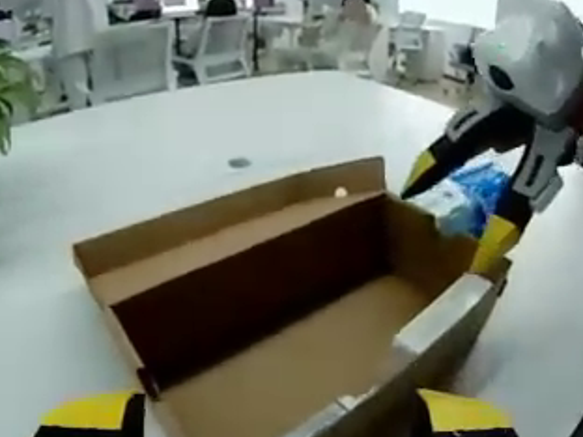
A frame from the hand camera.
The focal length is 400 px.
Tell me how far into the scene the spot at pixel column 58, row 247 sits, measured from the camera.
Approx. 44 centimetres.
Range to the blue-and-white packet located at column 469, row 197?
Approx. 46 centimetres.
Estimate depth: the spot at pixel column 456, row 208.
Approx. 43 centimetres.
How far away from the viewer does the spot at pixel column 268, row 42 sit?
Approx. 421 centimetres.
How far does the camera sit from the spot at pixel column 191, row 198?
Approx. 55 centimetres.
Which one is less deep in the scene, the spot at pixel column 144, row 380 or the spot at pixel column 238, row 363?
The spot at pixel column 144, row 380.
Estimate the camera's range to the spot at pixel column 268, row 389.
Approx. 30 centimetres.
